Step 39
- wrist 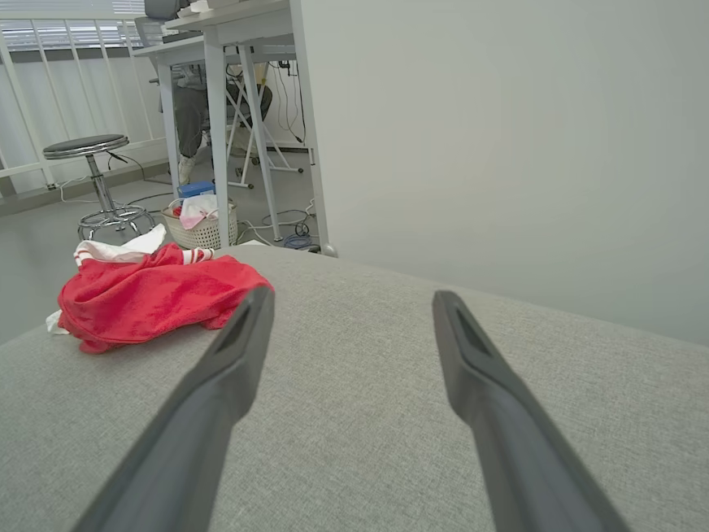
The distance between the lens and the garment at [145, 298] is 37.7 centimetres.
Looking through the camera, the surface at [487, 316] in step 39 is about 39.5 centimetres away.
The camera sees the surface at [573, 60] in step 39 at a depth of 49.5 centimetres.
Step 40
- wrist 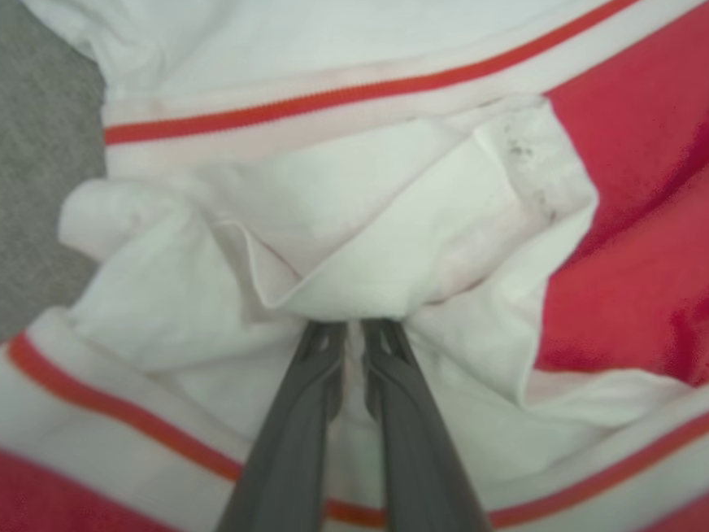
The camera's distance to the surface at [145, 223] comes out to 7.5 centimetres.
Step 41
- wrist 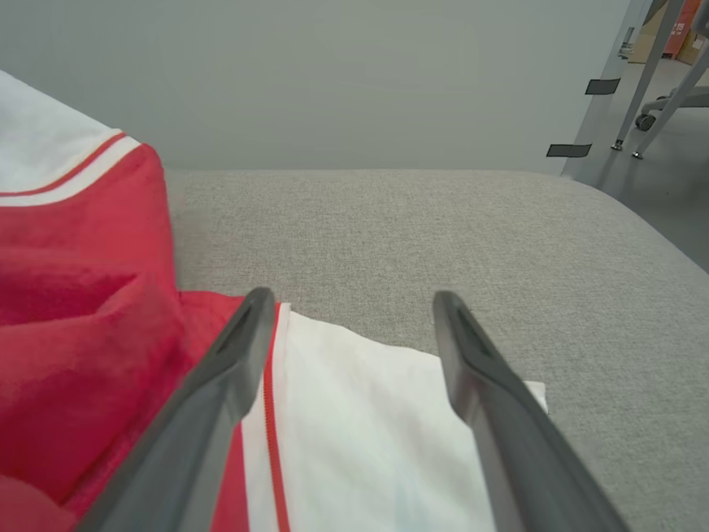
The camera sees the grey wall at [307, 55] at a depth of 49.2 centimetres.
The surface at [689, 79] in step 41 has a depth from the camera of 121.3 centimetres.
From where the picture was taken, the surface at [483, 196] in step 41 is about 33.3 centimetres away.
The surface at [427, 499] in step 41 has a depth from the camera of 14.2 centimetres.
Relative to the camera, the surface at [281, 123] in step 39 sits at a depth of 295.0 centimetres.
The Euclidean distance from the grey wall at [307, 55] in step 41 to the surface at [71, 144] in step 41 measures 36.6 centimetres.
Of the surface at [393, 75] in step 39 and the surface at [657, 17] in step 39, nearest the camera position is the surface at [657, 17] in step 39.
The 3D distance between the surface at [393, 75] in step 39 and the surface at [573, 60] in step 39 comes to 26.1 centimetres.
